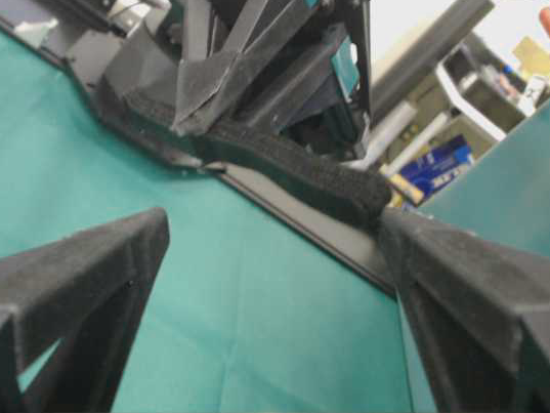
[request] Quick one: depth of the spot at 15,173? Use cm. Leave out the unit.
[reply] 54.0
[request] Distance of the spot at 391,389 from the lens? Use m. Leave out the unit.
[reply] 0.686
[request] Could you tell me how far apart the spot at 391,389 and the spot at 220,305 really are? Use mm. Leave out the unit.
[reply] 217
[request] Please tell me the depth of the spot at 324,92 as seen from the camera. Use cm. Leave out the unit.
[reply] 23.1
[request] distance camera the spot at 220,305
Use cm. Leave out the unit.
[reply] 59.5
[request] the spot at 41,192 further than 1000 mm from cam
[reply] Nope.
